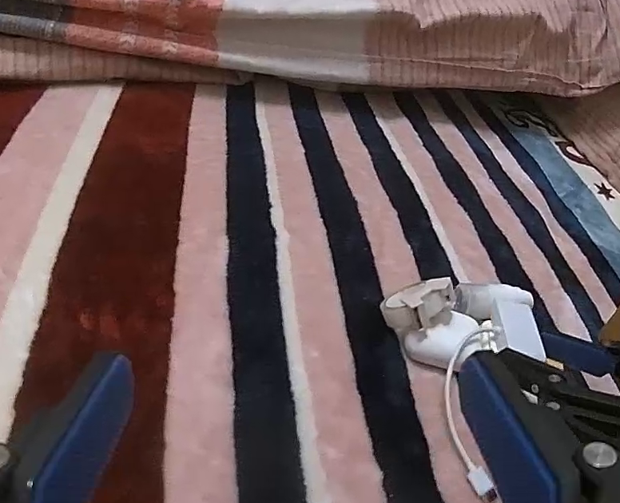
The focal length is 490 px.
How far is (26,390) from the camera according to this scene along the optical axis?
0.202 m

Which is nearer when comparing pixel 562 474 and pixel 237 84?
pixel 562 474

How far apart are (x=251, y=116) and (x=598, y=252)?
1.233 feet

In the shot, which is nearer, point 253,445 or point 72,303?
point 253,445

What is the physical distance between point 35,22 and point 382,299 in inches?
15.78

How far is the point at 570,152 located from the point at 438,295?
45.4 centimetres

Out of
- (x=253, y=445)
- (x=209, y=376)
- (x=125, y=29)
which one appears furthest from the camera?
(x=125, y=29)

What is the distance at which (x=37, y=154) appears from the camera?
0.334 meters

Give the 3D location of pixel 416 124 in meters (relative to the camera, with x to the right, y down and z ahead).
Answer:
(0.125, -0.147, 0.549)

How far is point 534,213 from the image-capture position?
458 millimetres

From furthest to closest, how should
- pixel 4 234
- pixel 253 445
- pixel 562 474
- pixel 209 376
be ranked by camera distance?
pixel 4 234 → pixel 209 376 → pixel 253 445 → pixel 562 474

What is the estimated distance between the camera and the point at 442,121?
1.883 ft

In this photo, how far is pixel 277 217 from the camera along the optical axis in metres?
0.353

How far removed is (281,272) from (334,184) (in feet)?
0.408

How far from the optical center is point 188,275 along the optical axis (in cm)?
28.9

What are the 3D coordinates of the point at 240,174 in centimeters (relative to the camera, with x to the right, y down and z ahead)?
(-5.5, -6.1, 38.3)

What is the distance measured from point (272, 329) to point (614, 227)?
42.9 cm

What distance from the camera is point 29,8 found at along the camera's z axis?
37.1 cm

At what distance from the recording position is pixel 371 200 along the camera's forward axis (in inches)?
15.85

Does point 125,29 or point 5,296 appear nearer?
point 5,296

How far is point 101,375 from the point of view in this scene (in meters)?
0.100

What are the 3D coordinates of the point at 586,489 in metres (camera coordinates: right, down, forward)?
(0.046, 0.040, 0.065)

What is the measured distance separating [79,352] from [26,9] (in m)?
0.353
